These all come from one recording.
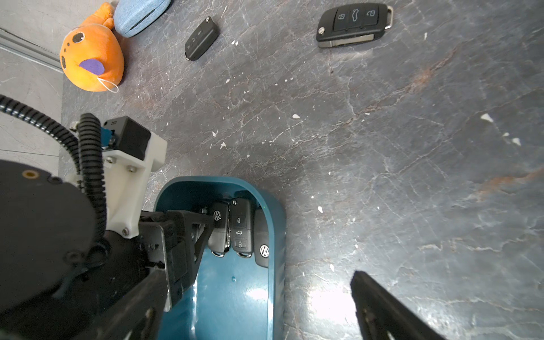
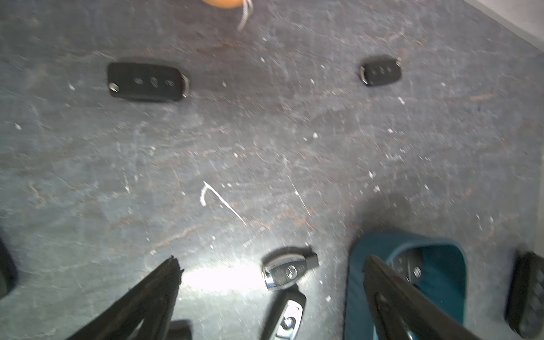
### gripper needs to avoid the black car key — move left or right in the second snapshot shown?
right

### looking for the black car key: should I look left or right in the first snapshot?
right

